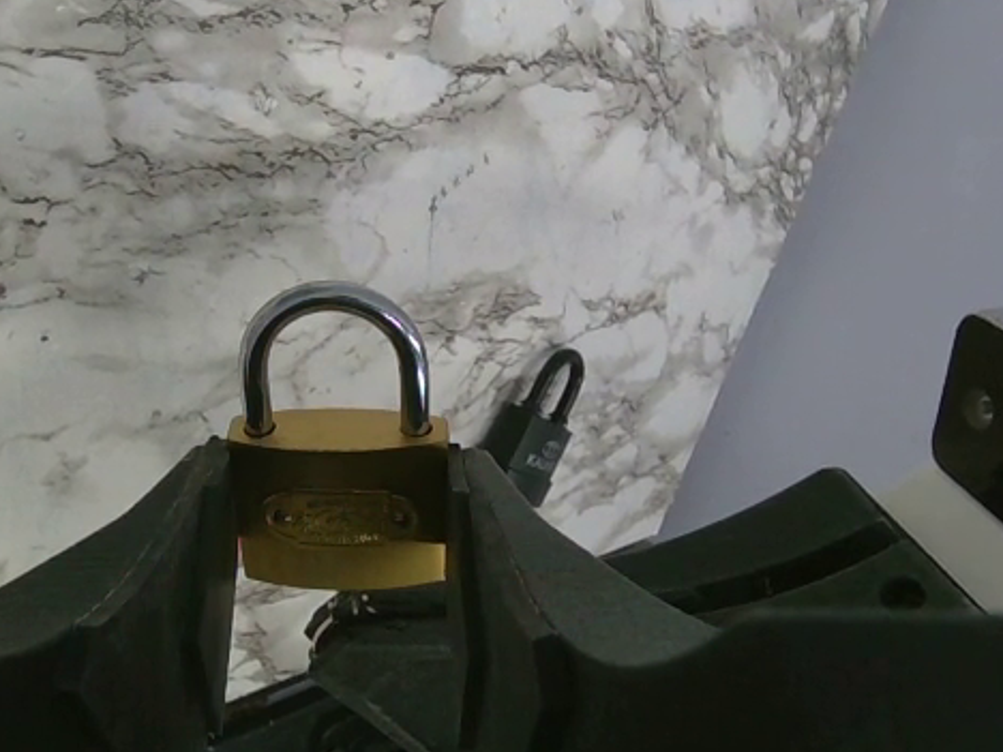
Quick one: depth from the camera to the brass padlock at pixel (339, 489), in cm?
approx. 13.6cm
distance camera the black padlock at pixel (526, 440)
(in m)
approx. 0.446m
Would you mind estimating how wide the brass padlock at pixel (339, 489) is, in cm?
approx. 3.6cm
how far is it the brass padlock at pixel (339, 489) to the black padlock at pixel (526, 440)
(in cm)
approx. 32.2cm
